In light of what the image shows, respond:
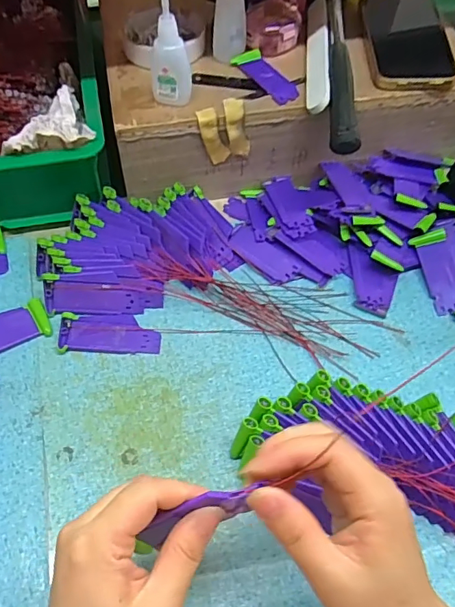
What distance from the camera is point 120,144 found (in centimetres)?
45.8

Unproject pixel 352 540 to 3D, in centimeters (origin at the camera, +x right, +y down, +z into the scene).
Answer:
(5.9, 11.2, 21.3)

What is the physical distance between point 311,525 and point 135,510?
8.3 centimetres

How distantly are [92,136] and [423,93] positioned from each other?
0.303 metres

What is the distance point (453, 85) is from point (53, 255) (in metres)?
0.397

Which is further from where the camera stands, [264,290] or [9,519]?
[264,290]

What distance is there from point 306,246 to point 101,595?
362 mm

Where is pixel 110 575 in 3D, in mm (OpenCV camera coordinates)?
(-52, 121, 192)

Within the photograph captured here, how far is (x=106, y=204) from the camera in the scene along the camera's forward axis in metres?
0.473

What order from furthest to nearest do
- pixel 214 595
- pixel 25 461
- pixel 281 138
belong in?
1. pixel 281 138
2. pixel 25 461
3. pixel 214 595

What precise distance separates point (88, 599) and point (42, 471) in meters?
0.177

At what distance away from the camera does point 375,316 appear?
443 millimetres

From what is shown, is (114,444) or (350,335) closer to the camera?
(114,444)

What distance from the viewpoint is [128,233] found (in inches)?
17.81

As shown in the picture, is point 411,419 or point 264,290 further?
point 264,290

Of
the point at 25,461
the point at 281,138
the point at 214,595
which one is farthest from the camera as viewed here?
the point at 281,138

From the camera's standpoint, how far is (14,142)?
1.393 ft

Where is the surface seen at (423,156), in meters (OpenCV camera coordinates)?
(0.195, -0.141, 0.527)

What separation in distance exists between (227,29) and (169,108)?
0.096 m

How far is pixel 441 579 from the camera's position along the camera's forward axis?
312 millimetres

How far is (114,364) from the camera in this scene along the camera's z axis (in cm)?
40.2

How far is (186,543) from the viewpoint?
21.4cm

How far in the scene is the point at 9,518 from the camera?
1.052 feet
